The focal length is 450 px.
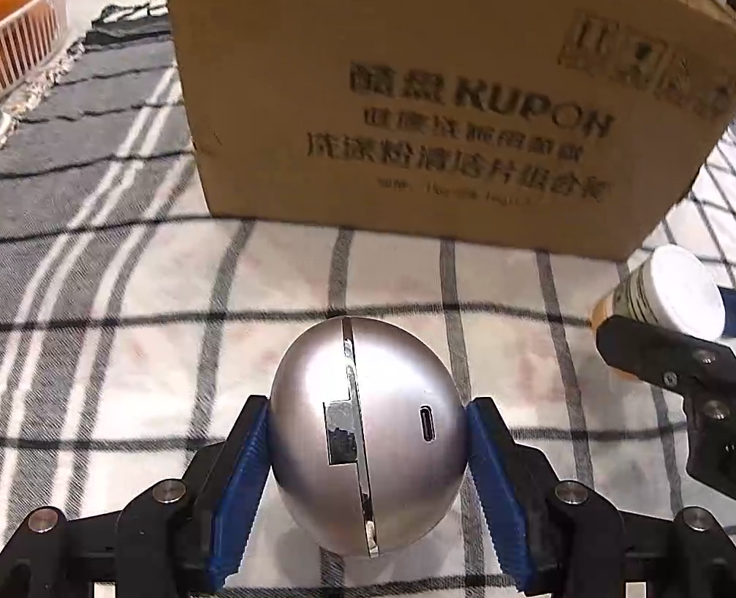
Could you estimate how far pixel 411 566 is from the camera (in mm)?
142

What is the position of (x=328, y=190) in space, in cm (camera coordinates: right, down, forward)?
(-1.8, -4.8, 19.7)

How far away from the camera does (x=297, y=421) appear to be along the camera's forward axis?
0.338ft

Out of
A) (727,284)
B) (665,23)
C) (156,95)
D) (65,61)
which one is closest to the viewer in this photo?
(665,23)

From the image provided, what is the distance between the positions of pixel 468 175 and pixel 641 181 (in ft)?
0.267

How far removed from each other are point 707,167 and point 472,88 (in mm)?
315

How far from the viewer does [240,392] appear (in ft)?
0.566

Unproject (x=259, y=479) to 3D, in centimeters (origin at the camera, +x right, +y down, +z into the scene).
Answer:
(-2.5, 4.2, 9.7)

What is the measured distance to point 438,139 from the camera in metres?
0.167

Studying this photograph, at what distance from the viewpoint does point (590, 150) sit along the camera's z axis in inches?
6.34

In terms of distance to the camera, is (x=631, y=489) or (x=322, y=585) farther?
(x=631, y=489)

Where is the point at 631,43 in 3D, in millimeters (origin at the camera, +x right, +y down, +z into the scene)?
(91, -88, 117)

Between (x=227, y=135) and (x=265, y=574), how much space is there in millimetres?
171

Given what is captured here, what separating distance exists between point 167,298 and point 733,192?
0.438 metres

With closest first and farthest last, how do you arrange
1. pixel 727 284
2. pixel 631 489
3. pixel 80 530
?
pixel 80 530, pixel 631 489, pixel 727 284

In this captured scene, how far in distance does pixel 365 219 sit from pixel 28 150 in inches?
9.87

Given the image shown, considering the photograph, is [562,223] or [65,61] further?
[65,61]

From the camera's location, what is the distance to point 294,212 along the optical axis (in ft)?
0.694

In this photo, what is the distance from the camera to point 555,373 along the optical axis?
0.619 ft

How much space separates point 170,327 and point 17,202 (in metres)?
0.157

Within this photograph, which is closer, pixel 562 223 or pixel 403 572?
pixel 403 572

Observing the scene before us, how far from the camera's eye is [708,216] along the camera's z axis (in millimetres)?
268

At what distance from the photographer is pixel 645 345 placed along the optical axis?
0.404ft
